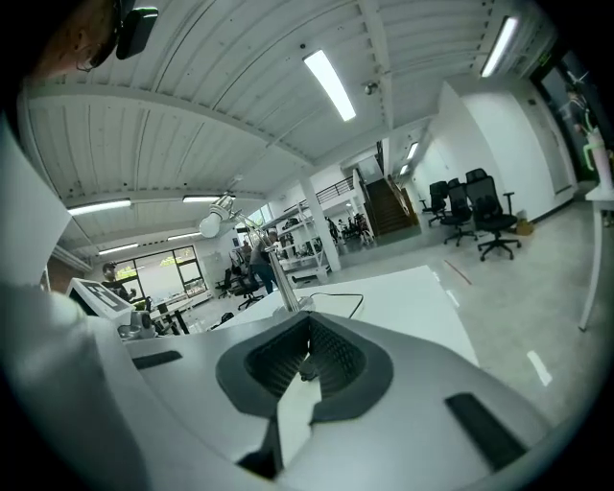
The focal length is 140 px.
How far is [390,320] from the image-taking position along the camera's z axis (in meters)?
0.270

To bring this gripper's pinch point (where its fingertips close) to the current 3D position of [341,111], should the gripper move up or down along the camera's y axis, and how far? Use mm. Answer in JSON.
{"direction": "up", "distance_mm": 1777}

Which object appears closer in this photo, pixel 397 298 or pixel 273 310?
pixel 397 298

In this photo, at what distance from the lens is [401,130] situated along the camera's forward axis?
2.403 m

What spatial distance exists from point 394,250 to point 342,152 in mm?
2590

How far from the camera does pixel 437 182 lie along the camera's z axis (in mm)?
2809

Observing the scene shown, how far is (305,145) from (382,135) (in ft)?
5.546

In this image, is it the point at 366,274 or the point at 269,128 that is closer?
the point at 269,128

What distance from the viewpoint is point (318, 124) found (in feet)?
7.082

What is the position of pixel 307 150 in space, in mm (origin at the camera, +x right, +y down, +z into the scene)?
(-15, -2023, 2869)

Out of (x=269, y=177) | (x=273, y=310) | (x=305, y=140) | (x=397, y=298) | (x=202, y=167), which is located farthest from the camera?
(x=269, y=177)

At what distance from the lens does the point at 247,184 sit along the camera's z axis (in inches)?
134.56

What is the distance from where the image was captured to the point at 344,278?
278.6cm

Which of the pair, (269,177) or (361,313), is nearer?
(361,313)

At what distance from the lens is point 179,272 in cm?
427.5

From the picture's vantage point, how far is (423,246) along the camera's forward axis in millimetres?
2568

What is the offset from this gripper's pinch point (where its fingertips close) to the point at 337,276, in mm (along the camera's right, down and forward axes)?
(637, 696, 2953)

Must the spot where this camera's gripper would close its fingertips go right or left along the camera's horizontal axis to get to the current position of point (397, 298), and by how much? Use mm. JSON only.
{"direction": "right", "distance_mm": 244}

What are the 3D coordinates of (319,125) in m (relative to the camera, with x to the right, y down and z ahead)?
(0.212, -2.105, 2.185)

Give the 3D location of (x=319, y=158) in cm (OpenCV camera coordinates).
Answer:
(29.2, -207.3, 330.1)

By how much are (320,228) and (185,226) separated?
4.243 metres

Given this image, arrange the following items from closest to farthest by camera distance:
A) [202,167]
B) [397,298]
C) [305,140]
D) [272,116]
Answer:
[397,298] → [272,116] → [202,167] → [305,140]

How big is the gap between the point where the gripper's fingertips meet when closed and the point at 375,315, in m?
0.292

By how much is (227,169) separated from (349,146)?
2.699 meters

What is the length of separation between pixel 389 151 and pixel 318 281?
3.971m

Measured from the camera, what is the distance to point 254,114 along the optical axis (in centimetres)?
155.8

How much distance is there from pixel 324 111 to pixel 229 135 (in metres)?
1.552
